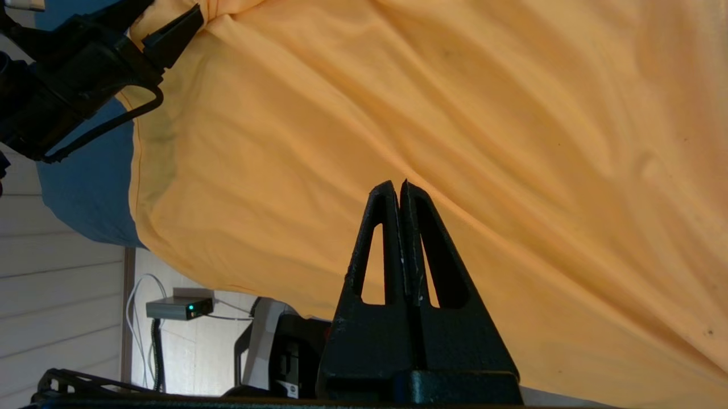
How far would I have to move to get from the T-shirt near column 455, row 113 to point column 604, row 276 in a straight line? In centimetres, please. 14.3 cm
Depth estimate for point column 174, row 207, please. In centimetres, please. 42.3 cm
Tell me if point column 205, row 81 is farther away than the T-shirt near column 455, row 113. yes
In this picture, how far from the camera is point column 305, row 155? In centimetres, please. 33.6 cm
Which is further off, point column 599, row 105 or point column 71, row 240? point column 71, row 240
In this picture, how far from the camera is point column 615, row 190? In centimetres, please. 22.1 cm
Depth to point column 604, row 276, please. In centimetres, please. 23.2 cm
